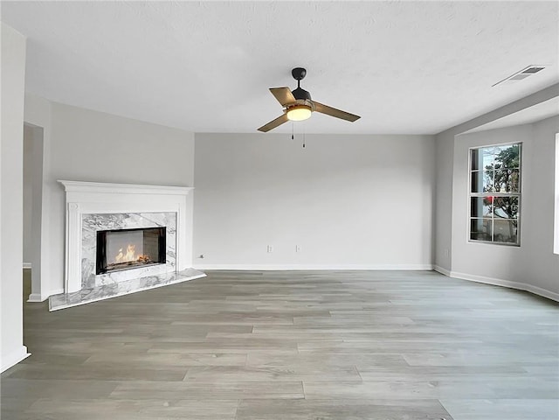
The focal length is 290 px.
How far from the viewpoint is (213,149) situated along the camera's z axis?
5.44 m

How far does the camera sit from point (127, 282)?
439cm

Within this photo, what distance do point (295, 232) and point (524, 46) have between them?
13.0 feet

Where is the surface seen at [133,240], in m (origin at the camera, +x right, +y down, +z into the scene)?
(-2.37, 0.49, 4.69)

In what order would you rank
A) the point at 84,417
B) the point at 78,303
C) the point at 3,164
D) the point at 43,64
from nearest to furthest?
the point at 84,417, the point at 3,164, the point at 43,64, the point at 78,303

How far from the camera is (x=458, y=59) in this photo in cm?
260

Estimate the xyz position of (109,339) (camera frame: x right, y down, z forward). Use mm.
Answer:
(-1528, 1167, 2602)

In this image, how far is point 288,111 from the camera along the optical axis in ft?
8.54

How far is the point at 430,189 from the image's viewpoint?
17.9ft

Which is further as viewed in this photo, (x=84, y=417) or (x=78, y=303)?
(x=78, y=303)

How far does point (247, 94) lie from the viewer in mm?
3434

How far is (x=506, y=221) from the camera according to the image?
4535 millimetres

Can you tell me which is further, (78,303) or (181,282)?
(181,282)

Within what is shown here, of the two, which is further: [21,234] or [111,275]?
[111,275]

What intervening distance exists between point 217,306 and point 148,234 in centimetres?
214

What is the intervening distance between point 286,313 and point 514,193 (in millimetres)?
3949

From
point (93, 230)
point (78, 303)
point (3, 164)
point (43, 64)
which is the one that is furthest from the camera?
point (93, 230)

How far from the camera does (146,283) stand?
14.2 feet

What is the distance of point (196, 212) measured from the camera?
17.8 ft

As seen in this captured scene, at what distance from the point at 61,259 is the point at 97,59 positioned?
2.65 meters

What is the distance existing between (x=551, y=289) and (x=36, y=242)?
22.1ft

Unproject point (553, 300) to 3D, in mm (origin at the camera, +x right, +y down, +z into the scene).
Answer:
(3580, 1182, 3781)

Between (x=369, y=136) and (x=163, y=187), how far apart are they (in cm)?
382
